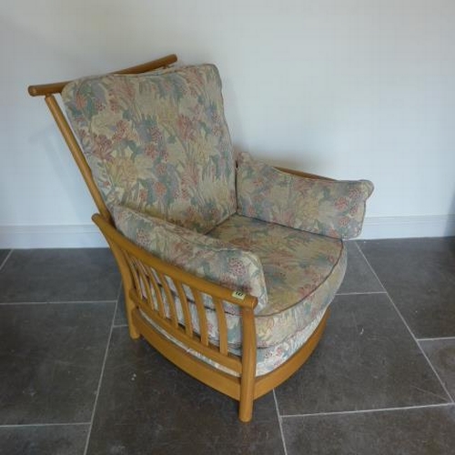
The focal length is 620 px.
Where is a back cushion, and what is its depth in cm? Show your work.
Position in the image: (158, 143)
Opposite edges: (80, 79), (235, 210)
Span in the image = sqrt((235 - 80)^2 + (210 - 79)^2) = 203 px
Actual span: about 63.5 cm
Depth = focal length * actual span / span in the image = 620 * 63.5 / 203 = 193.9 cm
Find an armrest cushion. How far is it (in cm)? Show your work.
Position in the image: (195, 255)
Opposite edges: (113, 213), (266, 289)
Span in the image = sqrt((266 - 113)^2 + (289 - 213)^2) = 171 px
Actual span: about 46.4 cm
Depth = focal length * actual span / span in the image = 620 * 46.4 / 171 = 168.2 cm
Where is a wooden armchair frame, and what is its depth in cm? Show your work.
Position in the image: (170, 278)
Opposite edges: (39, 87), (252, 409)
Span in the image = sqrt((252 - 39)^2 + (409 - 87)^2) = 386 px
Actual span: about 115.3 cm
Depth = focal length * actual span / span in the image = 620 * 115.3 / 386 = 185.2 cm
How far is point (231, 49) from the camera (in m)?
2.351
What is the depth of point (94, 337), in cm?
219.4
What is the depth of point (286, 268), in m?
1.876
